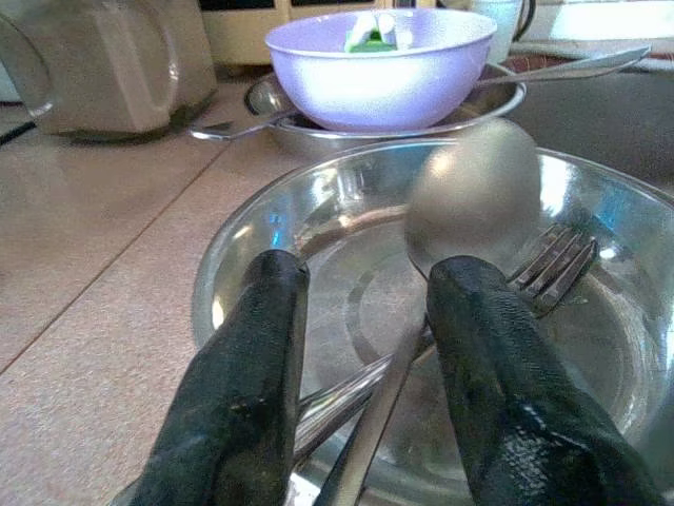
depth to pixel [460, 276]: 9 cm
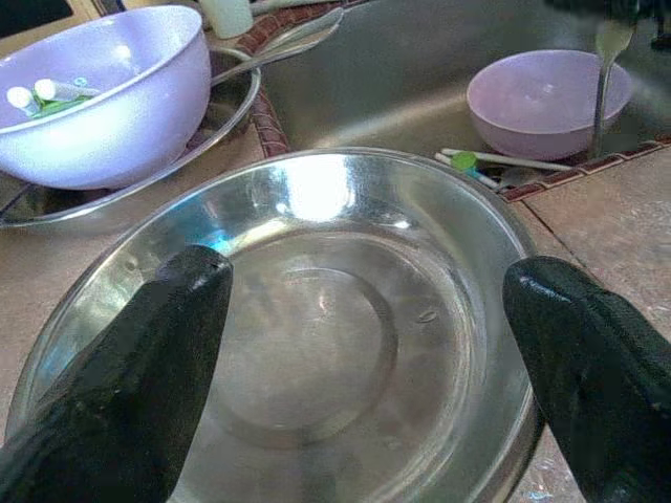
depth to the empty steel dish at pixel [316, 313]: 16 cm
